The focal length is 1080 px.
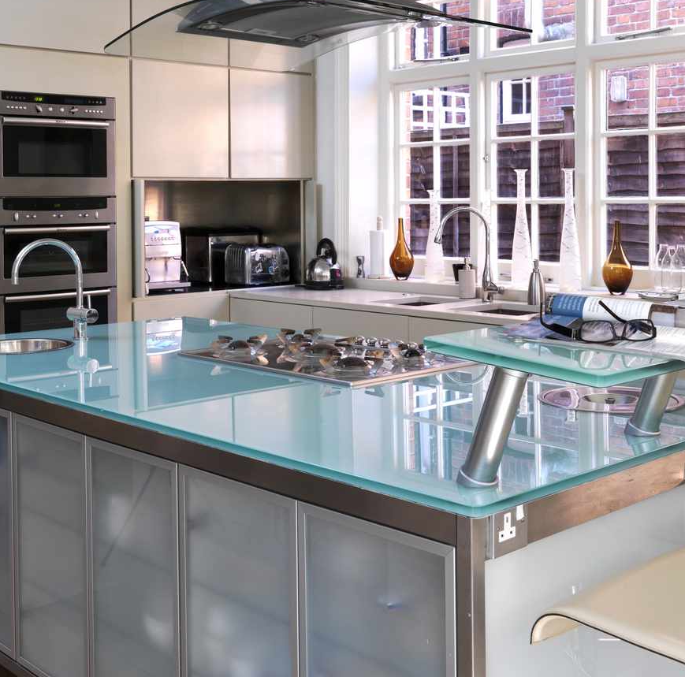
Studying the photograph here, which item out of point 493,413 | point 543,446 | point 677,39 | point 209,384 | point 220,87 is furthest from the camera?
point 220,87

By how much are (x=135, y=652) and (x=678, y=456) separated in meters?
1.25

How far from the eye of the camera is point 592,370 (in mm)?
1367

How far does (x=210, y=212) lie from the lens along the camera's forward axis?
19.1ft

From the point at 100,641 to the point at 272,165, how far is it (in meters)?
3.47

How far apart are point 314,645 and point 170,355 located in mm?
1349

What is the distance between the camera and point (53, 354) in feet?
10.4

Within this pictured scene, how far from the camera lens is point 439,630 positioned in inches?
66.8

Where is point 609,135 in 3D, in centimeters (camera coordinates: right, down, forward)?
(115, -87, 467)

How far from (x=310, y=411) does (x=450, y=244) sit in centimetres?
328

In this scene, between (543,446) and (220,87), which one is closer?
(543,446)

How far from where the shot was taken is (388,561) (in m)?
1.76

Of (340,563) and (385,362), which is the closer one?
(340,563)

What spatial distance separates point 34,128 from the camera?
467 centimetres

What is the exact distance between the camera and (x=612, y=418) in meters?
2.18

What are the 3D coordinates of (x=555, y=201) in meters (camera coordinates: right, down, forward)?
(0.96, -0.62, 4.89)

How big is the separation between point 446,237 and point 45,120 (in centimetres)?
202

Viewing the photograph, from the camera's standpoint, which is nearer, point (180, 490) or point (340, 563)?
point (340, 563)

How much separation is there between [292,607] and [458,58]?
3.84m

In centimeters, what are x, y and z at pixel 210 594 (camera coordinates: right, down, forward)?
(-27, 52, 216)

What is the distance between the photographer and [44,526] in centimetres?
267

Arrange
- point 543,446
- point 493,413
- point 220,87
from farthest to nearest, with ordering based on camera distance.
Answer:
point 220,87 → point 543,446 → point 493,413

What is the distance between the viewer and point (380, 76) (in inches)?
222
